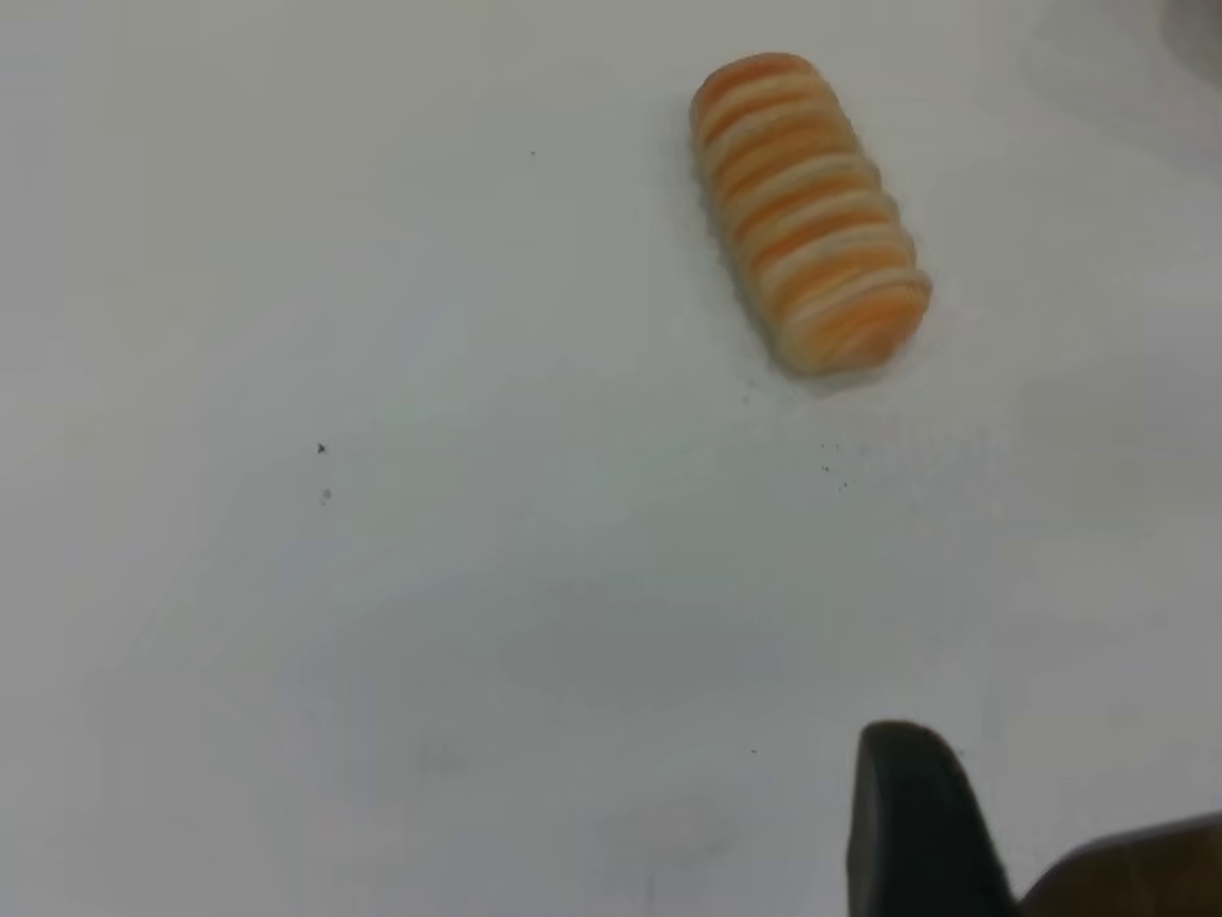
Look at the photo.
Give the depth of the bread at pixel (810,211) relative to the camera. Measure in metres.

The bread at pixel (810,211) sits about 0.471 metres away.

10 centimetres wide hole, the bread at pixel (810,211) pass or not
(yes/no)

Yes.

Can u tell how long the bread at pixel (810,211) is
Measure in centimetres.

Somewhere around 13.3 centimetres.

